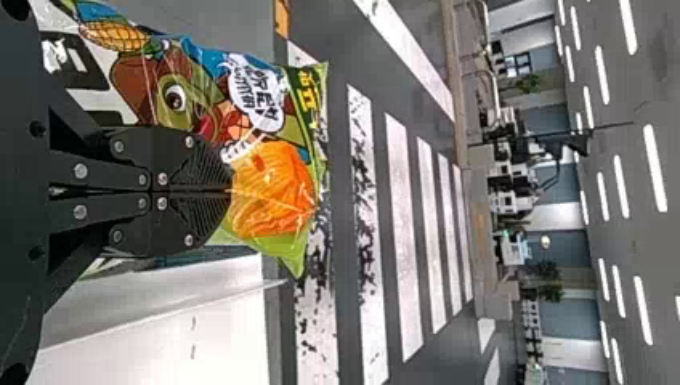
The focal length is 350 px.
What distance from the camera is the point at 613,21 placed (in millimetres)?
6002

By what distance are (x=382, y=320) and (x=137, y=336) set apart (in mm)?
2506

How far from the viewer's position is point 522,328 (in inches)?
462.91

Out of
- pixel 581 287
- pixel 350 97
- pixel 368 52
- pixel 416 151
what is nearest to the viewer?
pixel 350 97

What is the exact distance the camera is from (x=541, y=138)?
5.62 meters

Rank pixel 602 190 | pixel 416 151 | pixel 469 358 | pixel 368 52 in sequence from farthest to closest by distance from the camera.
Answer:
pixel 602 190 > pixel 469 358 > pixel 416 151 > pixel 368 52

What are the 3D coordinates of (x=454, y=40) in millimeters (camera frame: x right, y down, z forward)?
(2080, -2730, 6290)

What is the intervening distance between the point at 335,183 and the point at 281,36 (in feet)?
3.14

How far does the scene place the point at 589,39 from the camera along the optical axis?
7.81m

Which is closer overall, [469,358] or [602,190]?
[469,358]

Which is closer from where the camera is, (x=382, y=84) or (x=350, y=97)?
(x=350, y=97)

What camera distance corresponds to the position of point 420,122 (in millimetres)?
4307

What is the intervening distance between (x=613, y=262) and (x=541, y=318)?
13.879 ft

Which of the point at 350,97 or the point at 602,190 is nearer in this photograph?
the point at 350,97

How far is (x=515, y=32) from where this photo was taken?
13.32m

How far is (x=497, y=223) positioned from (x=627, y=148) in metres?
3.35

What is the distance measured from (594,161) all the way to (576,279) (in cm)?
442.9

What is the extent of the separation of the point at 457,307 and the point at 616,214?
17.289ft

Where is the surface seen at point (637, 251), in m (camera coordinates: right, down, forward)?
(5.473, 1.111, 6.341)

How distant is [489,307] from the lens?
584.9 centimetres

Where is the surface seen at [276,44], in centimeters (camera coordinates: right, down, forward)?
(-35.5, -82.1, 193.6)

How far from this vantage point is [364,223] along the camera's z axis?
8.651 feet

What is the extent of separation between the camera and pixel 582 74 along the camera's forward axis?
9043 millimetres
